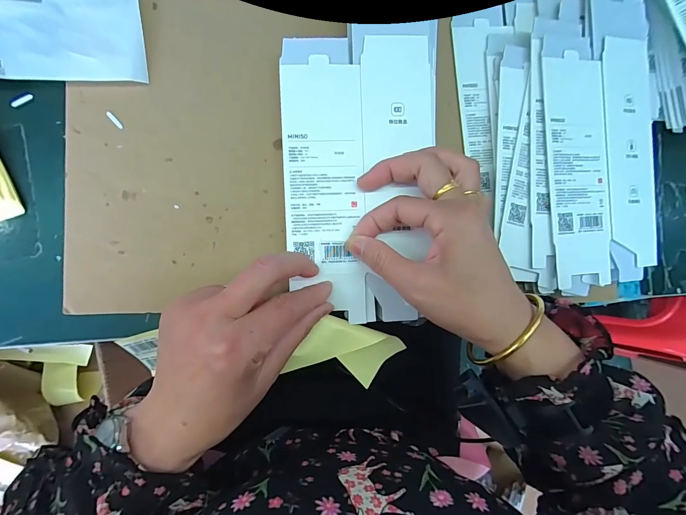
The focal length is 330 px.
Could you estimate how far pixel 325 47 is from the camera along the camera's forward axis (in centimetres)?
26.5

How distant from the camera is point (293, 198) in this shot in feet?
0.865

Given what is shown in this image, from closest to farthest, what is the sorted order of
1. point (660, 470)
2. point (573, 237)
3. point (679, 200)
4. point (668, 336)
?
point (660, 470), point (573, 237), point (679, 200), point (668, 336)

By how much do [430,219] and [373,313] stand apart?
9.4 centimetres

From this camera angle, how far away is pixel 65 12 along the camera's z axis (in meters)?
0.248

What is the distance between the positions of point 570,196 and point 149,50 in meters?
0.374

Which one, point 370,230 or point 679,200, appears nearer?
point 370,230

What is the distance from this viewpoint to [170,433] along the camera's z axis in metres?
0.201

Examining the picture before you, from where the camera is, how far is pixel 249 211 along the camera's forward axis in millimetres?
281

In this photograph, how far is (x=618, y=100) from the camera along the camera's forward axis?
1.033ft

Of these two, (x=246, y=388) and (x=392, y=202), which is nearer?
(x=246, y=388)

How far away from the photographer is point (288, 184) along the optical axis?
26.3 centimetres

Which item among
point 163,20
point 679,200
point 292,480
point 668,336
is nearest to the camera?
point 292,480

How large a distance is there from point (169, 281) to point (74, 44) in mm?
186

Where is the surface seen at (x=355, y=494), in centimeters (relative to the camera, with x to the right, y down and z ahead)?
(0.7, 13.5, 19.1)

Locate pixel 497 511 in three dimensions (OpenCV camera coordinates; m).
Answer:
(0.087, 0.143, 0.188)

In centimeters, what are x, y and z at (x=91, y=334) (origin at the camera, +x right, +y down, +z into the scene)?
(-19.2, 5.9, 25.4)

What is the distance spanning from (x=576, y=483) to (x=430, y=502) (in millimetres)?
136

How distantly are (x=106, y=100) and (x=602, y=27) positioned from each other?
43.8cm

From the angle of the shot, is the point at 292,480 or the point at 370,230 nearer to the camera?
the point at 292,480

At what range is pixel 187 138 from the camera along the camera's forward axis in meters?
0.271

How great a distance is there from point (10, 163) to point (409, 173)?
296 mm

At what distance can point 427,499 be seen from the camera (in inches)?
7.51
